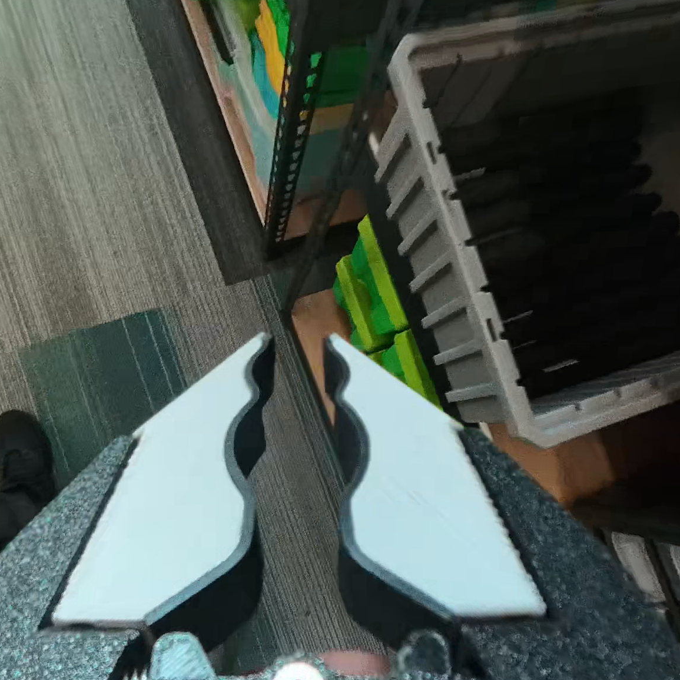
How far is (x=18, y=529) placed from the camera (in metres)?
0.567

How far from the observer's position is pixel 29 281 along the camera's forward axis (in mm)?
985

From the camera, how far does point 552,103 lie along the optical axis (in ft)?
1.466

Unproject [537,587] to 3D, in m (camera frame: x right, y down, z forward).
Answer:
(0.027, 0.036, 0.066)

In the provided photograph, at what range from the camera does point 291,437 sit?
1041mm

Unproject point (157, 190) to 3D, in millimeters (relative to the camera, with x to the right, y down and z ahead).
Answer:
(-428, -329, 1093)

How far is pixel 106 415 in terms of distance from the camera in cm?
96.1

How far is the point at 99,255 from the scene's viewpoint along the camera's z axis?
3.384ft

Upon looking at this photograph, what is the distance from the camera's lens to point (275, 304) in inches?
43.28

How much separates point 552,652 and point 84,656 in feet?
0.191

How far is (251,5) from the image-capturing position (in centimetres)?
76.4

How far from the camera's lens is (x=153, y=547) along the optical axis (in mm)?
67

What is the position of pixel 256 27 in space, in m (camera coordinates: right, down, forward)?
(-0.139, -0.470, 0.779)
